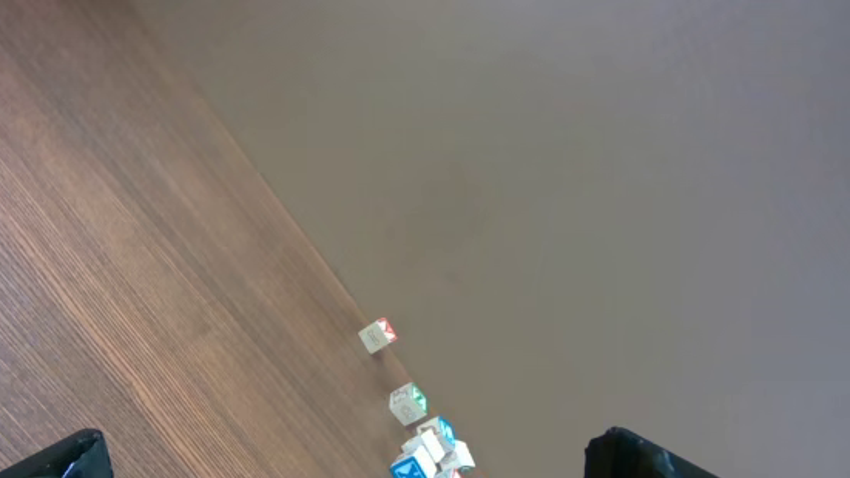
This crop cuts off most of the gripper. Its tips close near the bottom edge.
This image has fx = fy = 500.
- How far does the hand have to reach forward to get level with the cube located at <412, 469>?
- 27.0 cm
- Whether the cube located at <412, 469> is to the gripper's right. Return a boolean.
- True
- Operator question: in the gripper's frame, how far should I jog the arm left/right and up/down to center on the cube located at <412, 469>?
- Right 5.1 cm and down 29.3 cm
